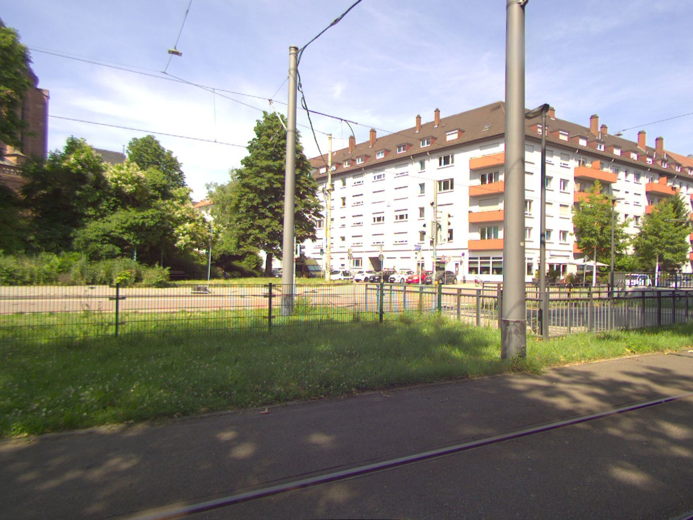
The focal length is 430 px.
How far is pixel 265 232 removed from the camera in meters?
45.0

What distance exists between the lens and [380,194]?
5848 centimetres

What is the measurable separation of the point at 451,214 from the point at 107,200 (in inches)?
1362

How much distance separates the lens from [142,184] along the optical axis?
2975 cm

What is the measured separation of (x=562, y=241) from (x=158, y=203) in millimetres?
42684

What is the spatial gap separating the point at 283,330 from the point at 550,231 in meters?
46.6

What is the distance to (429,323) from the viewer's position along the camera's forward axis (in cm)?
924

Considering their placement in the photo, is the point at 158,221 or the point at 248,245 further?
the point at 248,245

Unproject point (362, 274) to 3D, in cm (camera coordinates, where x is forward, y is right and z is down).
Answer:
(5157, 197, 176)

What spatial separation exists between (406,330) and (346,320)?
1922mm

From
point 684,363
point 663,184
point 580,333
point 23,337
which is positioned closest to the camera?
point 684,363

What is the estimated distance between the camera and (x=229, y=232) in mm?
43717

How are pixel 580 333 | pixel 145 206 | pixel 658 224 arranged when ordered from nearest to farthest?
pixel 580 333 < pixel 145 206 < pixel 658 224

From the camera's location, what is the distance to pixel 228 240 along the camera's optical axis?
40.6 m

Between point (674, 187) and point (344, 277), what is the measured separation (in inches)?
2095

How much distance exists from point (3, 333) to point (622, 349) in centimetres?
1109

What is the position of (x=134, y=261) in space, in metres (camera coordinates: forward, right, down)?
(29.91, -14.69, 0.09)

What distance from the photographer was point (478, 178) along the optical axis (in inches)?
1855

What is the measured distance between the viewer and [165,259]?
33.6 meters

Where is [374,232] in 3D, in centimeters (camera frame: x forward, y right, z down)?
(5925, 386, -369)

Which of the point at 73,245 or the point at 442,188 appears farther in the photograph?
the point at 442,188

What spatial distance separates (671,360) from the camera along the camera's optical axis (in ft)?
22.3
